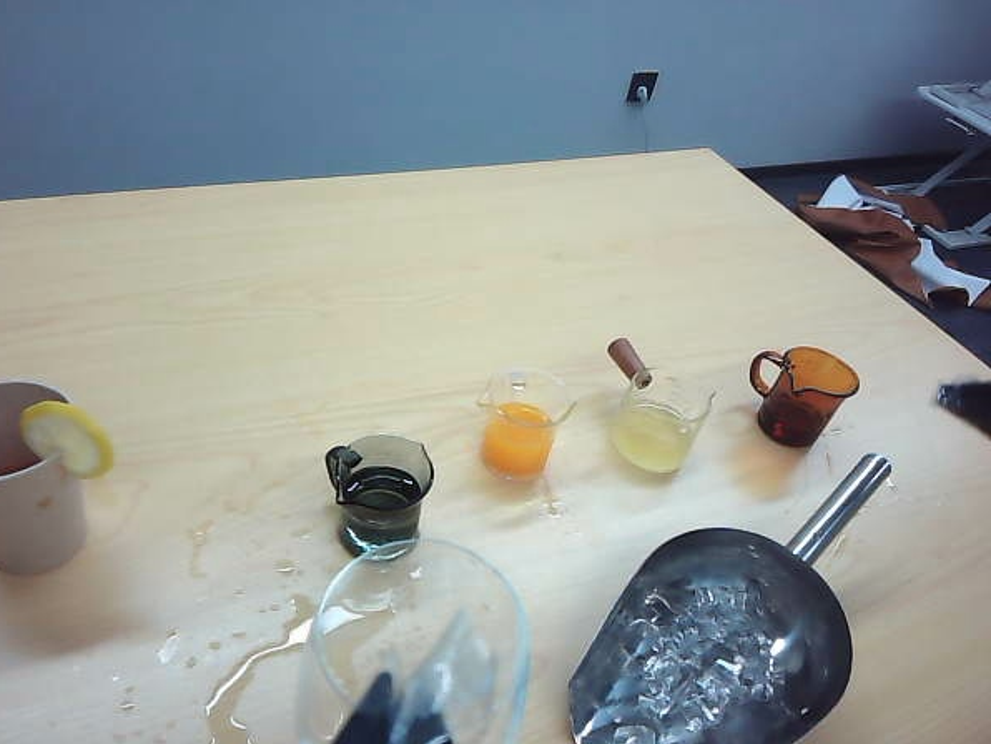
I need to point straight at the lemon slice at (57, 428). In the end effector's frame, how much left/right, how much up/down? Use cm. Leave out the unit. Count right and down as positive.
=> -20.2, 11.7
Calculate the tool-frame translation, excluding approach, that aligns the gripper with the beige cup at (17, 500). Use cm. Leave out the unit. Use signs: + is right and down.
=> -22.6, 15.3
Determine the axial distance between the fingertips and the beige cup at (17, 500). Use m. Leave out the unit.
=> 0.248
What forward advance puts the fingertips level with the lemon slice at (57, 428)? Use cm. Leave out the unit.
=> 26.0
